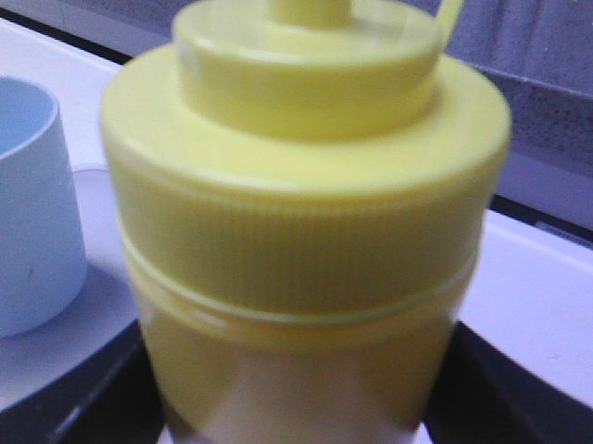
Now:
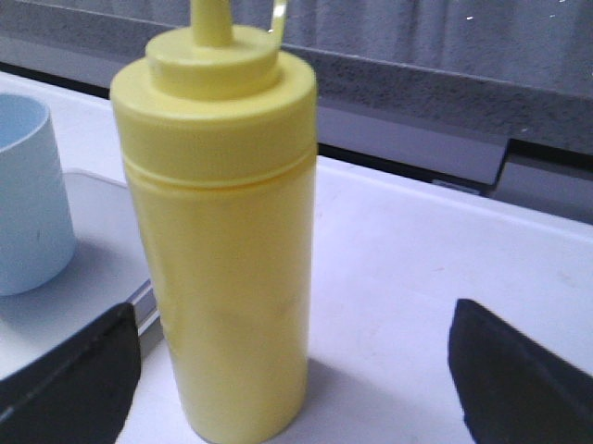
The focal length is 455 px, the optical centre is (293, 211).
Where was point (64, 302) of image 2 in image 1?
[59, 355]
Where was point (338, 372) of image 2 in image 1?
out of view
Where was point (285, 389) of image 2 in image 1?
out of view
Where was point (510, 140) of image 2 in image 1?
out of view
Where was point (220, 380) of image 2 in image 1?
out of view
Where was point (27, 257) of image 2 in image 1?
[15, 299]
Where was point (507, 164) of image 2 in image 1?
out of view
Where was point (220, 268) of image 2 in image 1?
out of view
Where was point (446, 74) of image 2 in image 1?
[584, 96]
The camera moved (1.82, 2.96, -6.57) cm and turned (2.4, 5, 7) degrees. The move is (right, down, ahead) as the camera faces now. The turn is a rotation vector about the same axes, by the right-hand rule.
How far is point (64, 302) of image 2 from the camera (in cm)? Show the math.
Match in image 1: (59, 355)
Lens distortion: small
Corrected for the turn = (59, 355) rotated by (-2.4, -5, -7) degrees = (24, 416)
Parallax in y = 416 - 302 = 114 px
Pixels from centre = 416 - 211 = 205 px
Depth = (focal length * move down - pixels from centre * move ahead) / parallax = (455 * 2.96 - 205 * (-6.57)) / 114 = (1346.8 - (-1346.85)) / 114 = 2693.65 / 114 = 23.6 cm
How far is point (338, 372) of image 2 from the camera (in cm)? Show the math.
Match in image 1: out of view, so can't triangulate
Depth ~ 24.2 cm
